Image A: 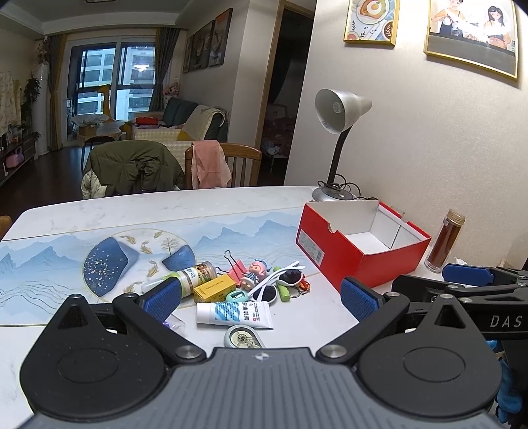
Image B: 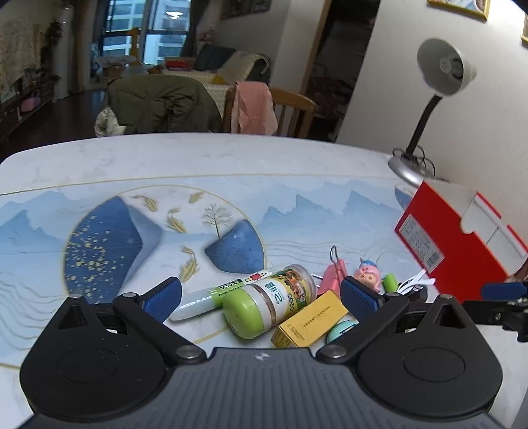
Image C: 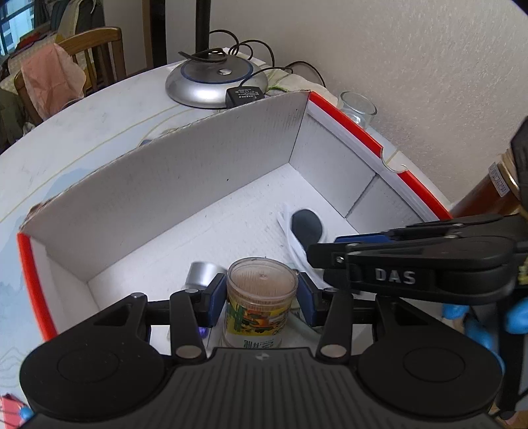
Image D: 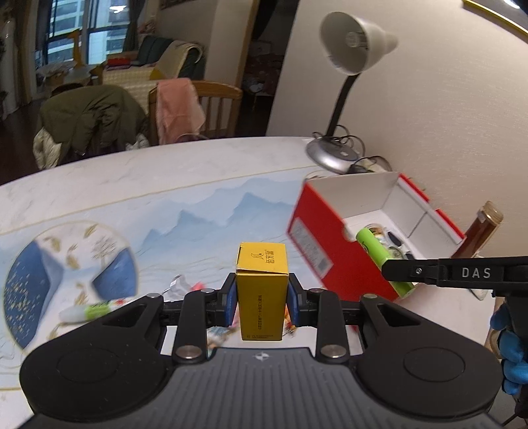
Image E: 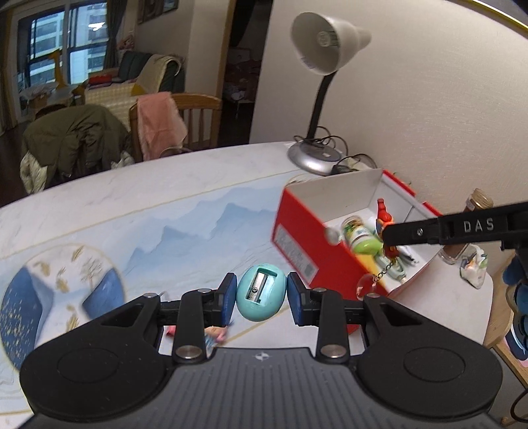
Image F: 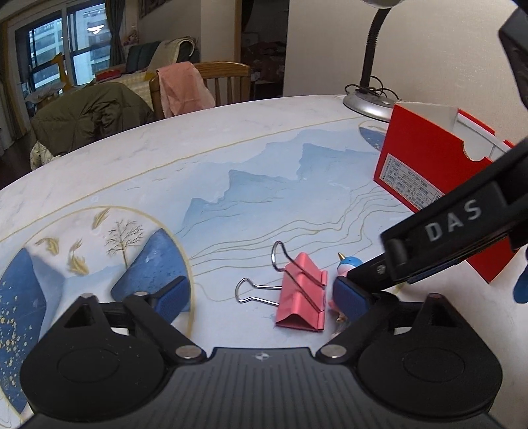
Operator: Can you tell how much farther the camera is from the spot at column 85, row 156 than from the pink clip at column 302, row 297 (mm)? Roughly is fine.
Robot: Approx. 183 millimeters.
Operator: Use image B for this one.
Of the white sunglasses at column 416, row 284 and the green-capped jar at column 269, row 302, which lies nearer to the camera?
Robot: The green-capped jar.
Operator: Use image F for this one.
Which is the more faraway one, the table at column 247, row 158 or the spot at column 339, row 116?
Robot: The spot at column 339, row 116.
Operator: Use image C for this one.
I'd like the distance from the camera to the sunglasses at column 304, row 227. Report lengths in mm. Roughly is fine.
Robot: Approx. 263 millimeters.
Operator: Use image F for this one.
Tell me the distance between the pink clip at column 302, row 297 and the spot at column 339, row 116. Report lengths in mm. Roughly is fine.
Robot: Approx. 455 millimeters.
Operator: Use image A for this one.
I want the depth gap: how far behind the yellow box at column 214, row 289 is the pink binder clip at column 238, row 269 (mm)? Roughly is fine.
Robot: Approx. 75 millimeters.
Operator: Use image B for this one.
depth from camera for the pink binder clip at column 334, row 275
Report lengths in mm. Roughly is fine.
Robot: Approx. 260 millimeters.
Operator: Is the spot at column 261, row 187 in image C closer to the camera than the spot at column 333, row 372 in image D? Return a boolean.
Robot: False
